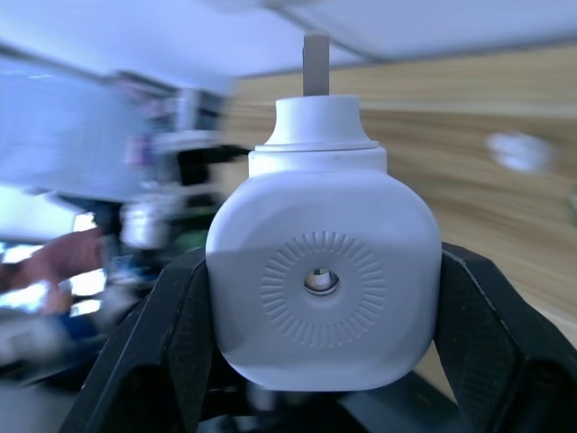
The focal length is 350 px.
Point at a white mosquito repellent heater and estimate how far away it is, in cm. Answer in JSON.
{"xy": [323, 248], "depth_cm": 8.0}
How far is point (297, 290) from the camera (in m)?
0.08
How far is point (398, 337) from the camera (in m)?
0.09
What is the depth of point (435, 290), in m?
0.08
